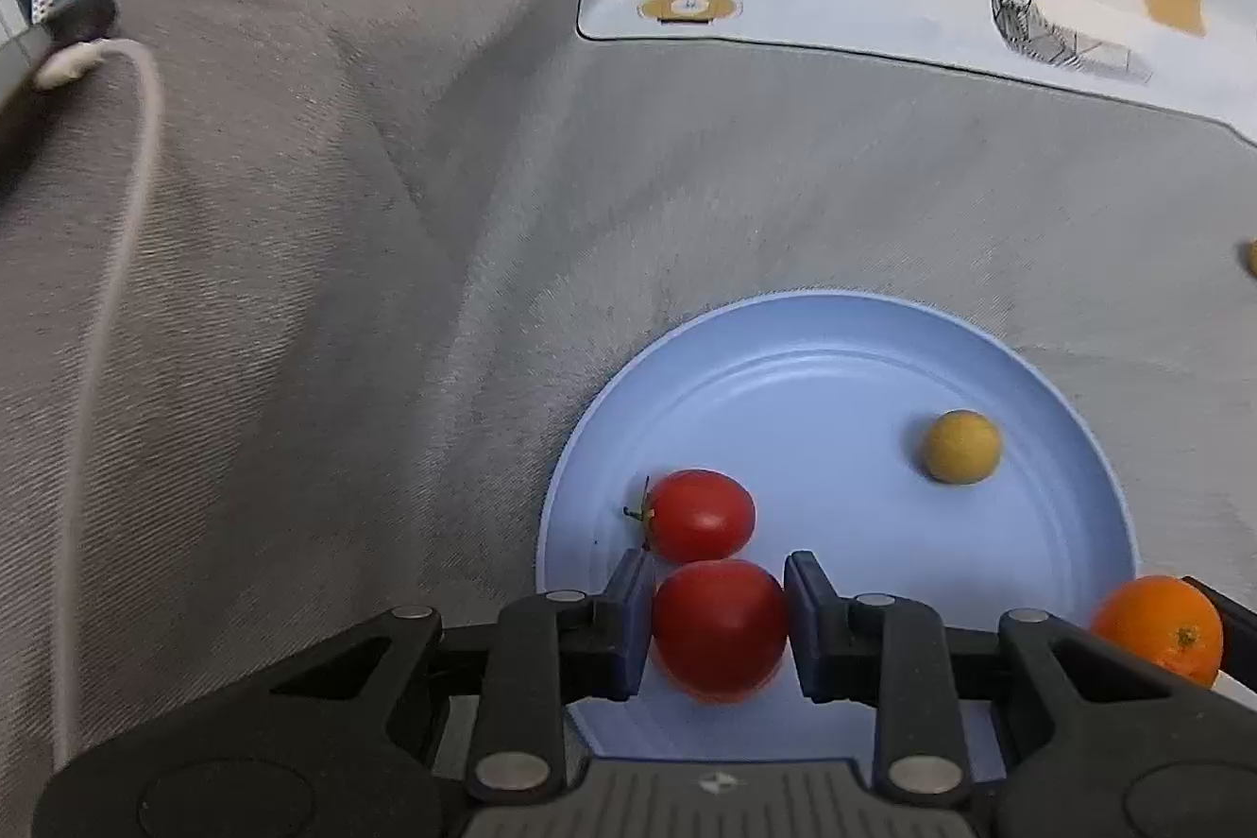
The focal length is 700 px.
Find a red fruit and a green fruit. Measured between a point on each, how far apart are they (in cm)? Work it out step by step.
Red fruit: pixel (730, 624), depth ≈ 15.8 cm
Green fruit: pixel (960, 450), depth ≈ 23.0 cm
Gap across the image ≈ 8.7 cm
Depth gap = 23.0 - 15.8 = 7.2 cm
Distance = √(gap across the image² + depth gap²) = √(8.7² + 7.2²) = 11.3 cm
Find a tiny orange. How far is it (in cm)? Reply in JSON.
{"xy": [1160, 621], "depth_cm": 13.5}
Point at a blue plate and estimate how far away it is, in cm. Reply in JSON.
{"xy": [808, 394], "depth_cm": 25.2}
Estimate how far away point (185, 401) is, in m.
0.120
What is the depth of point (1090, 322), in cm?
29.0
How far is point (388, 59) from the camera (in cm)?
18.3
